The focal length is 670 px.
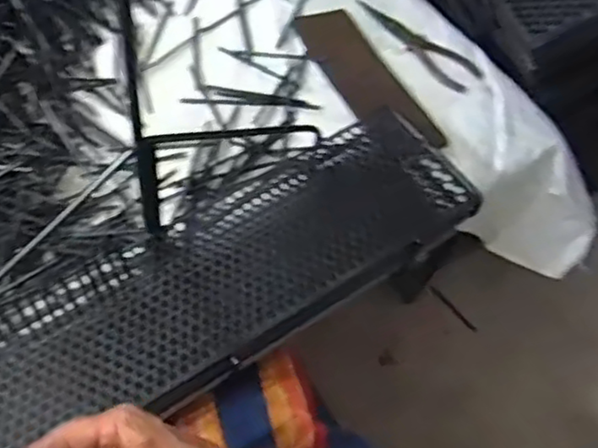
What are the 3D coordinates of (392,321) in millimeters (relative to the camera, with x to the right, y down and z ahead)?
(174, 189, 1384)

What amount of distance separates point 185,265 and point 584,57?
910 mm

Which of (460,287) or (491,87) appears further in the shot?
(460,287)

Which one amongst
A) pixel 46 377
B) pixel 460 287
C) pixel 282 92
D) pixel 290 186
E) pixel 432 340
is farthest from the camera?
pixel 460 287

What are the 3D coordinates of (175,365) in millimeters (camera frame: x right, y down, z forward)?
(-112, 127, 600)

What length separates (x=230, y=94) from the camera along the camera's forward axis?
86.7cm

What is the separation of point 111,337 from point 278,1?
0.560 m

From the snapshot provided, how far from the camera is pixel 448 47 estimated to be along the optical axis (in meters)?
0.934

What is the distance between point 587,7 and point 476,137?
0.603 ft

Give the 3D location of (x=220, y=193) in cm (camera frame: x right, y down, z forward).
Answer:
(-9.4, -3.5, 78.2)

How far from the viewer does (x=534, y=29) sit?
0.837 meters

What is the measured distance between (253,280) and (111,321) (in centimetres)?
14.1

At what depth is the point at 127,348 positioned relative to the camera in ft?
1.970

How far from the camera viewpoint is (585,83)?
130.2cm

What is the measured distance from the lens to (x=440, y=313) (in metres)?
1.368

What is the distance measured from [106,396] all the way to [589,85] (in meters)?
1.070

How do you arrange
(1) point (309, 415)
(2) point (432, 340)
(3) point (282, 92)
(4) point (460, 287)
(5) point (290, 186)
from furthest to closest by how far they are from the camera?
(4) point (460, 287)
(2) point (432, 340)
(3) point (282, 92)
(5) point (290, 186)
(1) point (309, 415)

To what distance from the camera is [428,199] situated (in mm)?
777

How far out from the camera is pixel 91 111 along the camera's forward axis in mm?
821

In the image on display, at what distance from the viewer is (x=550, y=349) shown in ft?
6.079

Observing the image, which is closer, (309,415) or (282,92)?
(309,415)

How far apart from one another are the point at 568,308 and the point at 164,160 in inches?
50.00

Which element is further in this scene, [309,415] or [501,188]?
[501,188]
